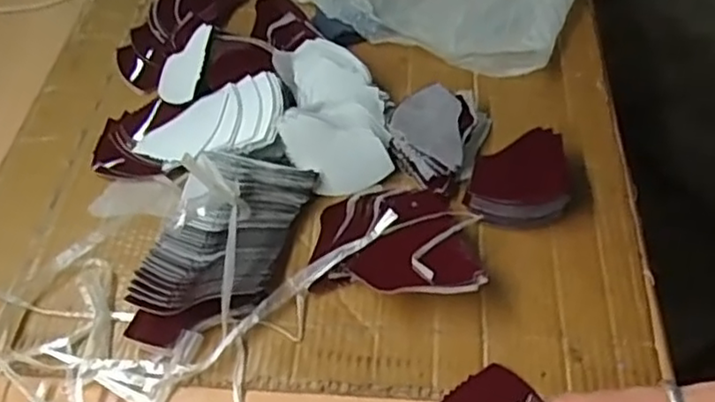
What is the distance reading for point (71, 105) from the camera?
73.0 cm

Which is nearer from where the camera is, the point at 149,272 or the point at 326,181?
the point at 149,272

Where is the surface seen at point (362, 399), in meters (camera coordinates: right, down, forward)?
(0.004, 0.152, 0.519)

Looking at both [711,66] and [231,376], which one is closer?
[231,376]

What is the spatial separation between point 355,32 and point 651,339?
0.444 m

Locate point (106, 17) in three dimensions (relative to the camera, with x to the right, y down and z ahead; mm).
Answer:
(-297, -218, 804)

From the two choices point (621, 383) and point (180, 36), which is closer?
point (621, 383)

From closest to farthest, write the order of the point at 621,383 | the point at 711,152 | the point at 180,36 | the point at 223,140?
the point at 621,383 < the point at 223,140 < the point at 180,36 < the point at 711,152

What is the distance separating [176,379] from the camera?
1.732ft

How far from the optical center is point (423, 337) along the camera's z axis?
1.790ft

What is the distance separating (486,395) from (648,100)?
116.9 cm

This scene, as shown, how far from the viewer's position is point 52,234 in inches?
24.36

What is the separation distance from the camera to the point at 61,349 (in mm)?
545

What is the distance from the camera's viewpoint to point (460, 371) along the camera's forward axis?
52.3cm

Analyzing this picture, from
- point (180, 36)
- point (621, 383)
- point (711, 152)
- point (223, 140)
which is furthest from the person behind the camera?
point (711, 152)

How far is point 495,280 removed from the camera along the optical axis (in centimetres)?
56.6

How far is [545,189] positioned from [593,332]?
134 millimetres

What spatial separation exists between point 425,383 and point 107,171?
1.185 feet

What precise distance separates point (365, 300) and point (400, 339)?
4.6 cm

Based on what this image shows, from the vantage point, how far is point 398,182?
636 mm

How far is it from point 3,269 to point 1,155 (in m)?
0.154

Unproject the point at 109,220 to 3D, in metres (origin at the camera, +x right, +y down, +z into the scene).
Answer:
(-0.226, 0.018, 0.621)

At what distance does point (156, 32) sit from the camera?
0.788m
